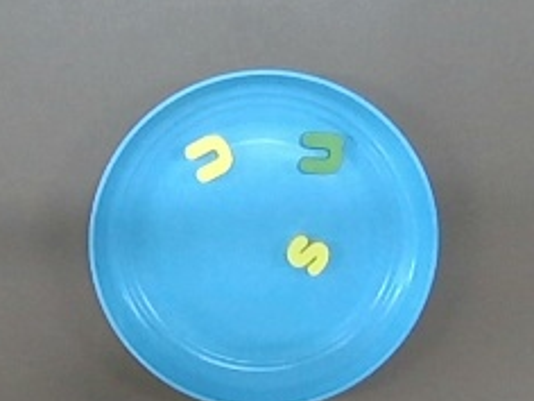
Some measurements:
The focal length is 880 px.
The span of the blue plate from edge to edge is 0.20 m.
